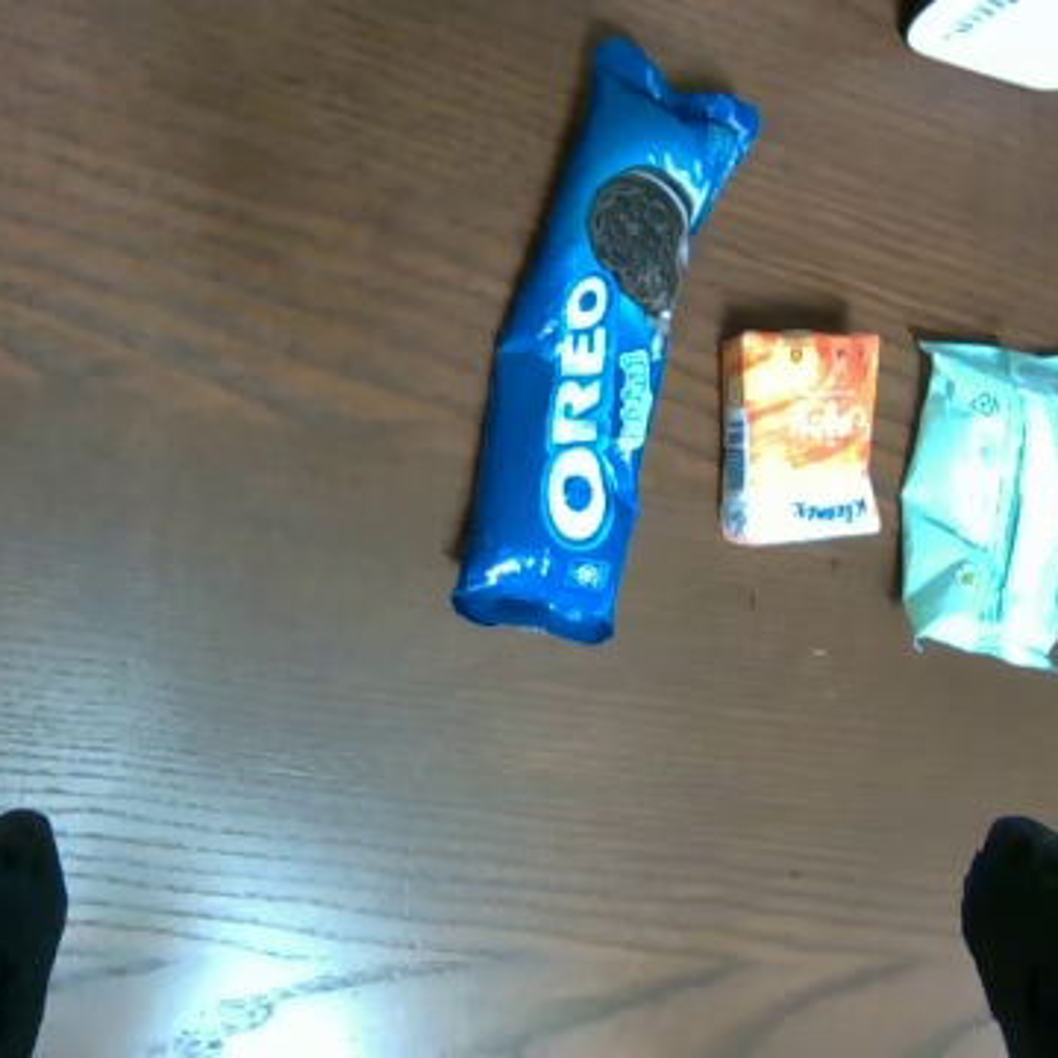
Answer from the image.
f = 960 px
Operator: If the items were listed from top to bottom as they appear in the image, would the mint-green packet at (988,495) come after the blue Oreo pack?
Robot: yes
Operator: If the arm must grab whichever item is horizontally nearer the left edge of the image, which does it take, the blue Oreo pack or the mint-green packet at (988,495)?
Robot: the blue Oreo pack
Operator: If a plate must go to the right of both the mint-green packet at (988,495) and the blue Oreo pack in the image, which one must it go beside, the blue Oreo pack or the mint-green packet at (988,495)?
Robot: the mint-green packet
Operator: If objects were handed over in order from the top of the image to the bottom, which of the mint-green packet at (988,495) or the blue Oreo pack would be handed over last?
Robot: the mint-green packet
